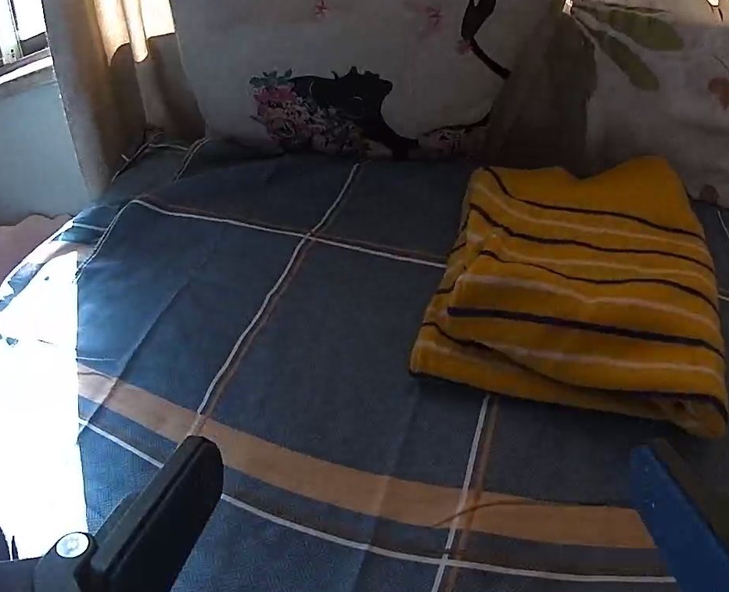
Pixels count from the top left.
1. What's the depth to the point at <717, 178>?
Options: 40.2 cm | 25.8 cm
40.2 cm
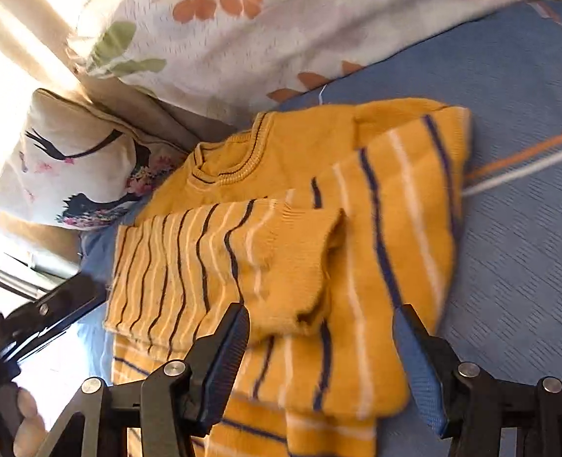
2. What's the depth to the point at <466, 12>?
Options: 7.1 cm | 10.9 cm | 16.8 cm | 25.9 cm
16.8 cm
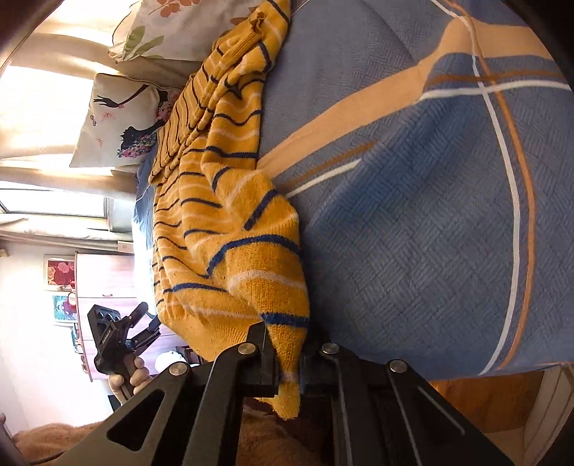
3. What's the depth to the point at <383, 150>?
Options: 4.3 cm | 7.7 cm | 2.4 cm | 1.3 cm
7.7 cm
